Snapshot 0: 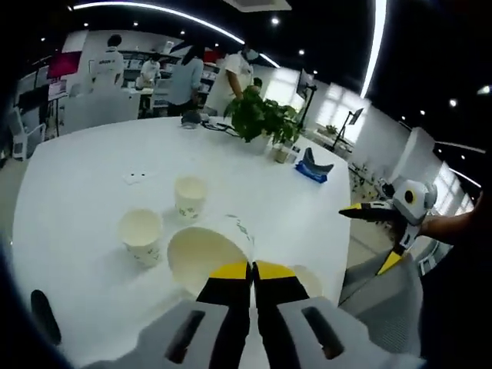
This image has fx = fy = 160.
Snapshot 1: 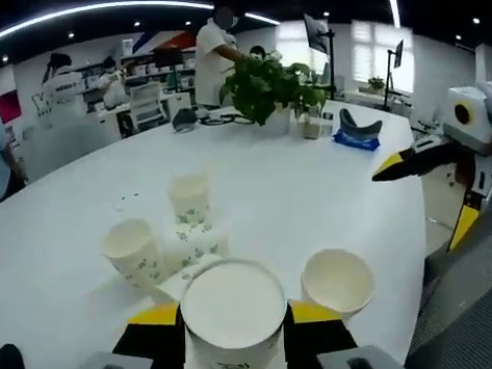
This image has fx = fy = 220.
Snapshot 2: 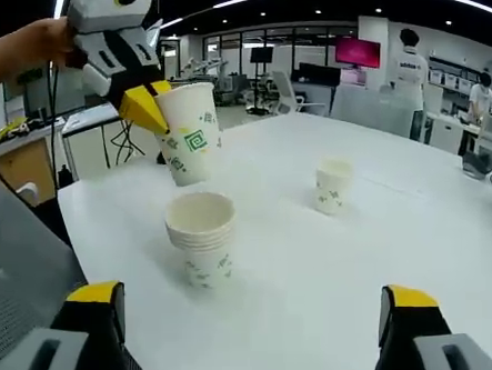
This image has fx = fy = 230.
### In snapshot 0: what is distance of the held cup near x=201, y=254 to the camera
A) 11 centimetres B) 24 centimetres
A

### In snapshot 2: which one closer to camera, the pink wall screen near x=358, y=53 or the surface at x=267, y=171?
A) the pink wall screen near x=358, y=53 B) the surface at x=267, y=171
B

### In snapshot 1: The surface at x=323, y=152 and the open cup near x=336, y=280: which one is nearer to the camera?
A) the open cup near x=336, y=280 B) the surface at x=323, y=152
A

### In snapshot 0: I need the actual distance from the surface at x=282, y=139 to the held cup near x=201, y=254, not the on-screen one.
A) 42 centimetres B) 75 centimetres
B

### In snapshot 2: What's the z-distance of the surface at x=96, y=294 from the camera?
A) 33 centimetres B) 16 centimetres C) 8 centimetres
C

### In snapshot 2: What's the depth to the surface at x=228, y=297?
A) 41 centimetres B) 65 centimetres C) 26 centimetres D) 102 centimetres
C

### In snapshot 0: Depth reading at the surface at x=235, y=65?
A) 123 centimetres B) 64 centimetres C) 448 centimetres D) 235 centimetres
A

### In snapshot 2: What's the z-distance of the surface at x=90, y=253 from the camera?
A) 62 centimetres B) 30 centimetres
B

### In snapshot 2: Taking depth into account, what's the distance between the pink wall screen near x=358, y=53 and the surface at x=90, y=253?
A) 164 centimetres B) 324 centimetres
B

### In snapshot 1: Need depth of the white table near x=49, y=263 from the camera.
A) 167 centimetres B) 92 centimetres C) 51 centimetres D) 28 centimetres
D

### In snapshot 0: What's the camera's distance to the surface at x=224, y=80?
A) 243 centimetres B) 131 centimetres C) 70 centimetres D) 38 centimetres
B

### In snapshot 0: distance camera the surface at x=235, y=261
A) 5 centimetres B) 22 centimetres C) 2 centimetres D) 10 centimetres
D

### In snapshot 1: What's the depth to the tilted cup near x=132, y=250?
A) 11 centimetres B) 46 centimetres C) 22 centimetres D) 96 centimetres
C

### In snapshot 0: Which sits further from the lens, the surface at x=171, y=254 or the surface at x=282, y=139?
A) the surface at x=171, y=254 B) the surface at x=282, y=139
B

